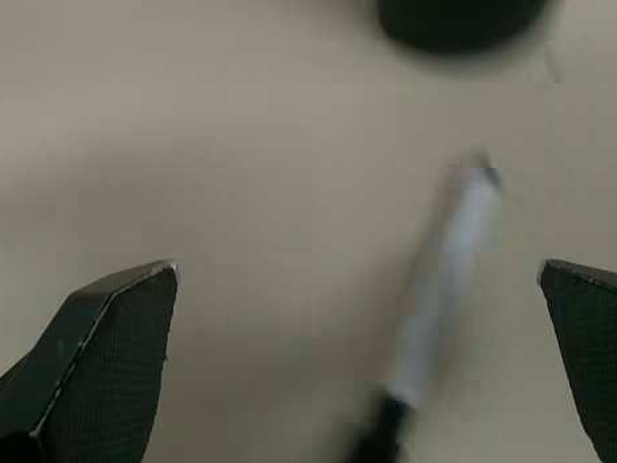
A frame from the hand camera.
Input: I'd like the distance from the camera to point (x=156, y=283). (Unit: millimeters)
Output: approx. 92 millimeters
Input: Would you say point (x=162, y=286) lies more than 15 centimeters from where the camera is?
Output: no
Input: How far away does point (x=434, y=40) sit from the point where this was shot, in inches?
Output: approx. 6.4 inches
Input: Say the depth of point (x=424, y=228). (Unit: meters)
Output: approx. 0.135 meters
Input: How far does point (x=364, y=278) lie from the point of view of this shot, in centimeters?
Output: approx. 13.2 centimeters
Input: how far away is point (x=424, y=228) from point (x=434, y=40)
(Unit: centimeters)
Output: approx. 6.5 centimeters
